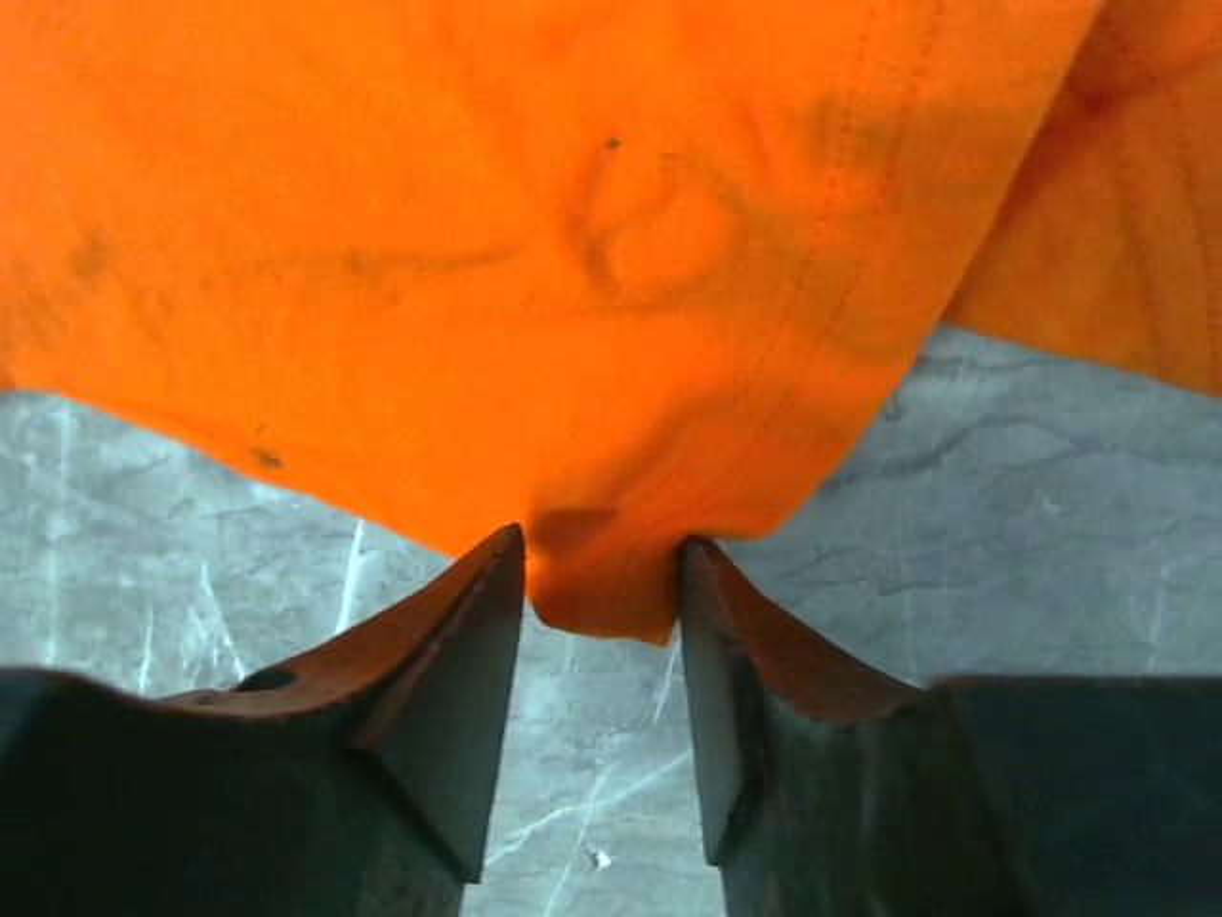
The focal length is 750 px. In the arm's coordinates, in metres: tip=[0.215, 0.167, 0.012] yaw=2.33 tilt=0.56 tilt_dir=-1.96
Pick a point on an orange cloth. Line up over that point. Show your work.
Orange cloth: pixel (579, 268)
Going straight down, the gripper lands at: (599, 548)
Gap right in the picture ≈ 0.000 m
Gap up in the picture ≈ 0.055 m
Picture right, in the arm's axes = (cos(yaw), sin(yaw)) = (cos(2.33), sin(2.33)) = (-0.688, 0.725)
Picture up, in the arm's axes = (-sin(yaw), cos(yaw)) = (-0.725, -0.688)
Move = gap right × picture right + gap up × picture up = 0.000 × (-0.688, 0.725) + 0.055 × (-0.725, -0.688) = (-0.040, -0.038) m
New position = tip + move = (0.215, 0.167) + (-0.040, -0.038) = (0.175, 0.129) m
Distance to move = √((-0.040)² + (-0.038)²) = 0.055 m
Lined up before the move (within 0.02 m)? 0.055 ≥ 0.02, so no
